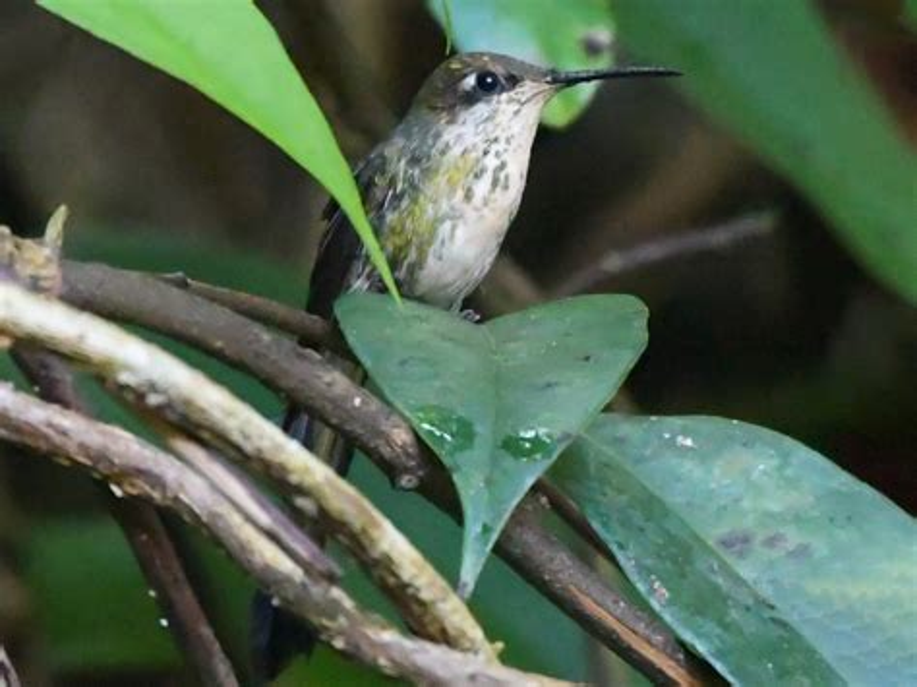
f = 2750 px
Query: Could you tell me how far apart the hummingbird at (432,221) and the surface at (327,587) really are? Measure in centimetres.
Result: Just about 15.6 centimetres.
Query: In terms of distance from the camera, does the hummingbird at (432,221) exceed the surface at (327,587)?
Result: yes
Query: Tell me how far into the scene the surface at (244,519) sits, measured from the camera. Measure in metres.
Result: Estimated at 0.321 metres.
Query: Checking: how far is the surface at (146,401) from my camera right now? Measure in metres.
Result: Around 0.321 metres.
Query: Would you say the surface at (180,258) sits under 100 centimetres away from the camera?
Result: yes
